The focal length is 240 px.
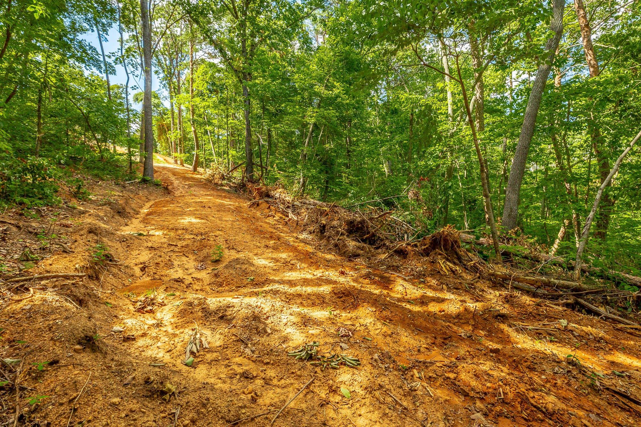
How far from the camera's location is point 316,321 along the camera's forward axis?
2777 millimetres

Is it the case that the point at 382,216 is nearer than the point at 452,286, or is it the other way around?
the point at 452,286

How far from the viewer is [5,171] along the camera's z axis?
3881 mm

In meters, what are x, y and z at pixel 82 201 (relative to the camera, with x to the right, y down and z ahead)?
(-5.52, -0.28, 5.54)

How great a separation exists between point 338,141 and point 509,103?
698 centimetres

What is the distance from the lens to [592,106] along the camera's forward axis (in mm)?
6039

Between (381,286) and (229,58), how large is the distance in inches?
522

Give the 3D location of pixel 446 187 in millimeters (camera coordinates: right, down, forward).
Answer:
(3139, -654, 5934)

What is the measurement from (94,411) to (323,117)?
404 inches

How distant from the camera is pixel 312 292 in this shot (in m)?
3.46

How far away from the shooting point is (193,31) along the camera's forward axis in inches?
591

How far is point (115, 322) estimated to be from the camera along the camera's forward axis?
2.42 m

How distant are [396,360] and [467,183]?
921 centimetres

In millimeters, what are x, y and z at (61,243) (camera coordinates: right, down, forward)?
(-3687, 425, 3396)

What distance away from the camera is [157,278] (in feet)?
11.3

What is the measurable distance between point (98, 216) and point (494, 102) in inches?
533

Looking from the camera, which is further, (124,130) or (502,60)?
(124,130)

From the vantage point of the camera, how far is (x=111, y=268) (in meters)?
3.38

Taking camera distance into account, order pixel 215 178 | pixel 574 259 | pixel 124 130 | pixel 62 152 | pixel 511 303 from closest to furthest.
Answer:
1. pixel 511 303
2. pixel 574 259
3. pixel 62 152
4. pixel 124 130
5. pixel 215 178

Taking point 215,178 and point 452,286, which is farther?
point 215,178

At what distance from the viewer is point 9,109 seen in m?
4.94

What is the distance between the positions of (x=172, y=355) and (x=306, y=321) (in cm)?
132

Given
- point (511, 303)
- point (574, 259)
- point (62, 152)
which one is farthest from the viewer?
point (62, 152)
